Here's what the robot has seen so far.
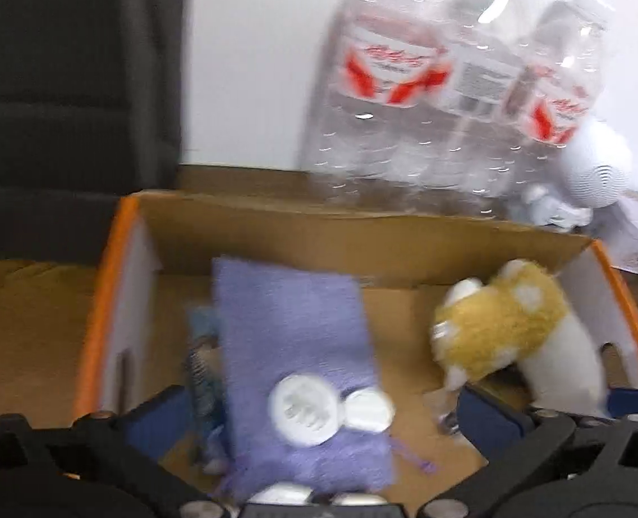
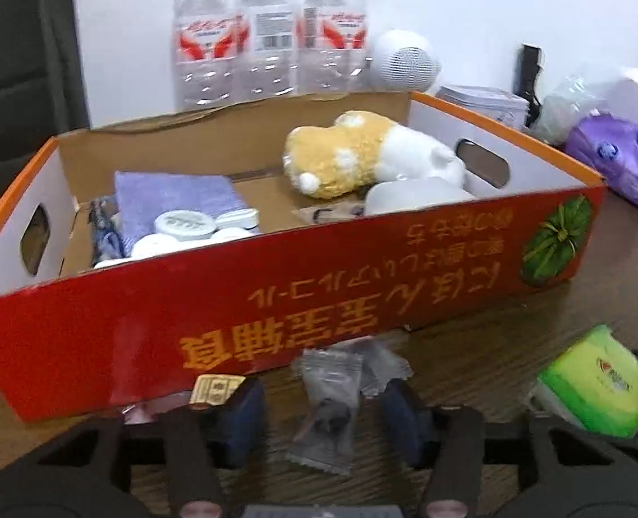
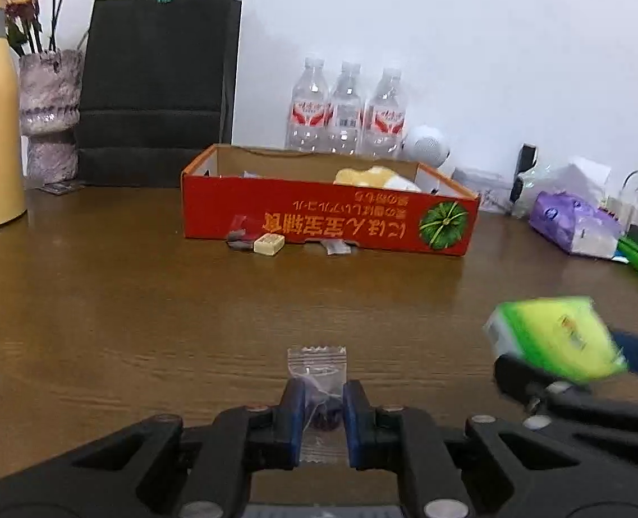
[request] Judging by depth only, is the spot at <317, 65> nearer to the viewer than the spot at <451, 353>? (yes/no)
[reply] No.
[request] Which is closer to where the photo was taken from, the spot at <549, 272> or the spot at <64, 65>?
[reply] That would be the spot at <549, 272>.
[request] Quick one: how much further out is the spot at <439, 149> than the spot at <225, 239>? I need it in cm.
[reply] That's about 25.2 centimeters.
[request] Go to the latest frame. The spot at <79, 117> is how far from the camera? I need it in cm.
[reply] Maybe 61.4 centimeters.
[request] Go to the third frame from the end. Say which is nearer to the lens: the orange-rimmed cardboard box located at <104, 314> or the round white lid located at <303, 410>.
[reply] Looks like the orange-rimmed cardboard box.
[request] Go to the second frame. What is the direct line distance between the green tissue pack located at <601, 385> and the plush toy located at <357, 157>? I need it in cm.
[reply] They're about 23.1 centimeters apart.
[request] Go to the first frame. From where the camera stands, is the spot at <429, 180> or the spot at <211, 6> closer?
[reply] the spot at <211, 6>
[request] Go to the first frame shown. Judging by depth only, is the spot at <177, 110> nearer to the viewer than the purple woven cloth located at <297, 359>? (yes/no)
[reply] No.
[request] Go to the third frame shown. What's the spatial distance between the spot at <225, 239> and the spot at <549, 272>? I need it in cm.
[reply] roughly 39.7 centimeters
